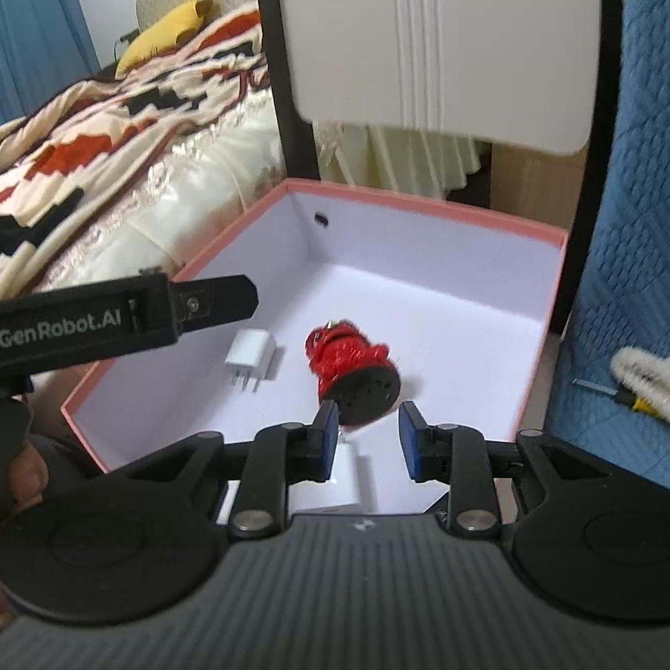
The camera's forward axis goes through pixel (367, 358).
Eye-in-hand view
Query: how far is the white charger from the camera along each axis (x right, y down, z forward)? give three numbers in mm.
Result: -113, 40, 370
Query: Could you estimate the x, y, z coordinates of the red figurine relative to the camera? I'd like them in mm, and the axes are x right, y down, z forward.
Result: -9, 34, 292
